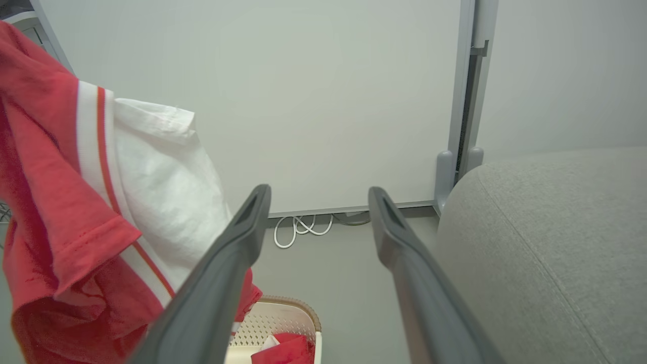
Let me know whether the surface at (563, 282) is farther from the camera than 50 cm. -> no
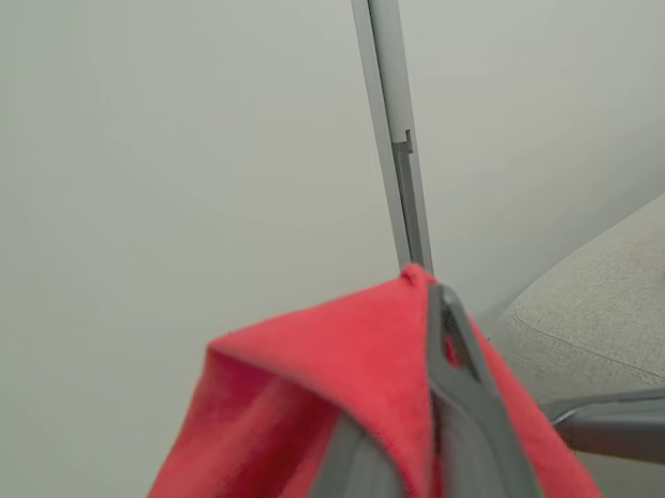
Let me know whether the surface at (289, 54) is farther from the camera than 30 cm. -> yes
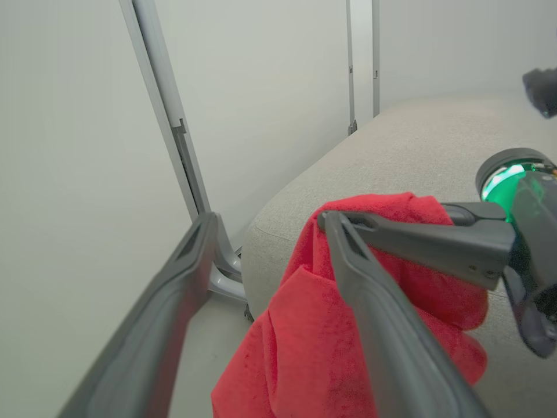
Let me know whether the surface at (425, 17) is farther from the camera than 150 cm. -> no
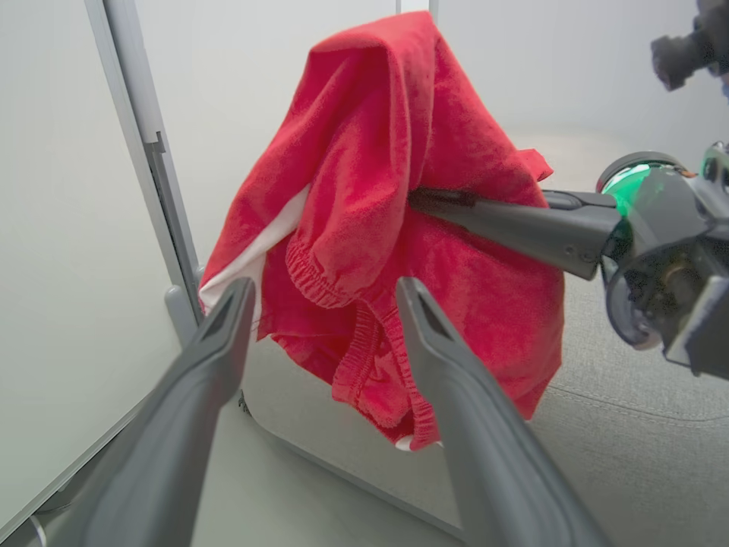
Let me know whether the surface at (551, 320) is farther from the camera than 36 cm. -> no
